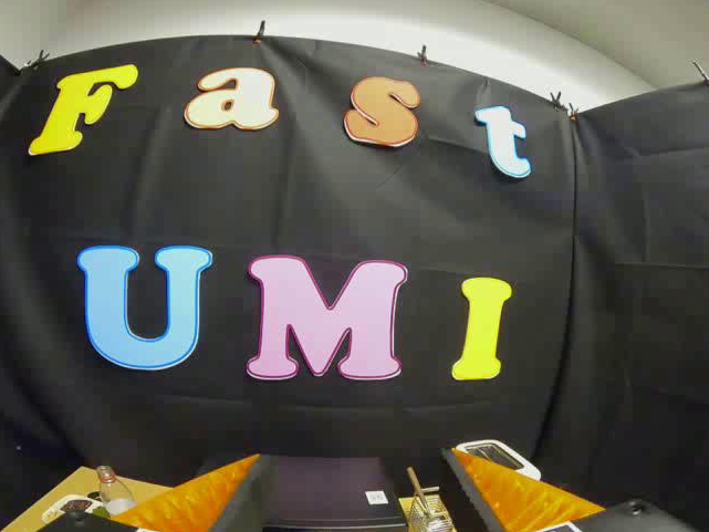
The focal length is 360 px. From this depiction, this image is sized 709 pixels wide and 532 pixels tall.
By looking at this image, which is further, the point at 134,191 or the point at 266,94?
the point at 266,94

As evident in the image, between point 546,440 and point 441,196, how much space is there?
0.911 meters

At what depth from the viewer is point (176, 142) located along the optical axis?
0.756 meters

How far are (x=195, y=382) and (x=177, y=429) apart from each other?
0.150 m

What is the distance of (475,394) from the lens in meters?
0.858

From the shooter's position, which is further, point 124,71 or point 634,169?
point 634,169

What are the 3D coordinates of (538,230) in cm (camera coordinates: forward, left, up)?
(96.4, -53.4, 13.1)

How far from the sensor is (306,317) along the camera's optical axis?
78.2 cm

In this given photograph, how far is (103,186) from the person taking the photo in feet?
2.306

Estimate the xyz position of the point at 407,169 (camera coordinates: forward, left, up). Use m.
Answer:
(0.883, -0.132, 0.282)

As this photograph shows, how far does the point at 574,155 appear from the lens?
3.473 feet

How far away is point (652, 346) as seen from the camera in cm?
70.9

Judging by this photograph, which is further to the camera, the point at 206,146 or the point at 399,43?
the point at 399,43

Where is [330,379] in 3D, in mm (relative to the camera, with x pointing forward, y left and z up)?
(777, 56, -293)

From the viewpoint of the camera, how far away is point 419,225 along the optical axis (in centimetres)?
87.3

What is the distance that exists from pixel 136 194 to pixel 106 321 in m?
0.342

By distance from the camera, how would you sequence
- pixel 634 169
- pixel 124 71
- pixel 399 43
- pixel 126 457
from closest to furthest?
pixel 126 457
pixel 124 71
pixel 634 169
pixel 399 43

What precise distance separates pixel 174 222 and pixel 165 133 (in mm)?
272

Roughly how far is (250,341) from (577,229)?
3.381 ft

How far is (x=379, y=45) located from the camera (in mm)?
933

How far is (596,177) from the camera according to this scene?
0.967m

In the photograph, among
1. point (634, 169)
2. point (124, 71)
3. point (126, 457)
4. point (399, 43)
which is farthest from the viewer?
point (399, 43)

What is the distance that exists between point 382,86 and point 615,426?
50.43 inches
